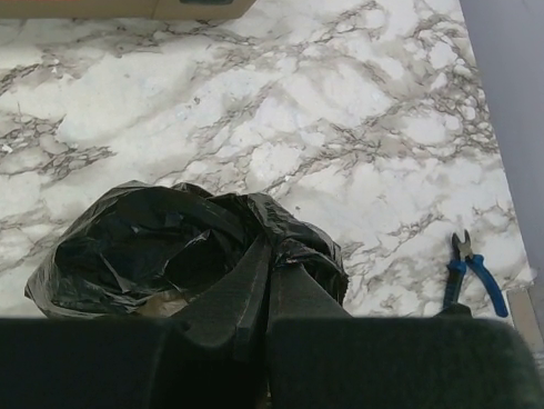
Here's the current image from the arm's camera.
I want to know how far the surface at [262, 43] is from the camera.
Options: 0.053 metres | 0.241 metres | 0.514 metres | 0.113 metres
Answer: 0.514 metres
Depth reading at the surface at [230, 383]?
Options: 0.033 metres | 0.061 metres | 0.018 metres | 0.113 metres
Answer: 0.061 metres
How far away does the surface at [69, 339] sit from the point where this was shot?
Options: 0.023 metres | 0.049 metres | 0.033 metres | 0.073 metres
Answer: 0.033 metres
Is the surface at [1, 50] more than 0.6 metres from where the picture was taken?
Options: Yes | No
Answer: No
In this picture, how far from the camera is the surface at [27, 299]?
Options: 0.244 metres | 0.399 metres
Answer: 0.399 metres
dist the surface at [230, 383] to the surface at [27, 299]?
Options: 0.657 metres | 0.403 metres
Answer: 0.403 metres
